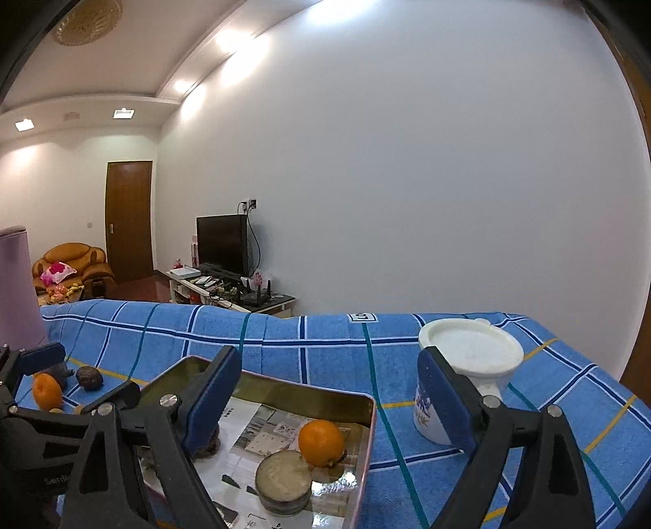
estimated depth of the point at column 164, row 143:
2.99m
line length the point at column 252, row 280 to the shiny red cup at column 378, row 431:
not in the image
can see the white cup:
1
